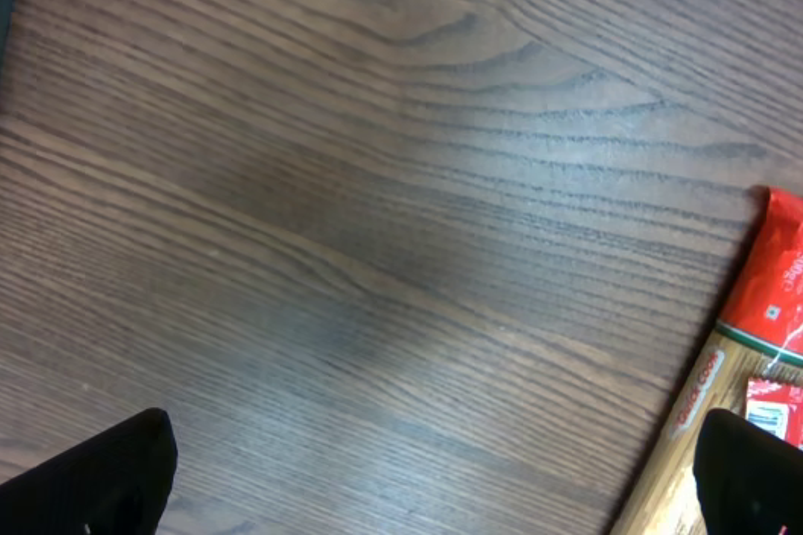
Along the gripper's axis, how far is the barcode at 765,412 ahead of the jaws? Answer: 9.2cm
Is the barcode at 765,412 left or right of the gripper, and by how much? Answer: 14.8cm right
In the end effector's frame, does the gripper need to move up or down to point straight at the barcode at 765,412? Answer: down
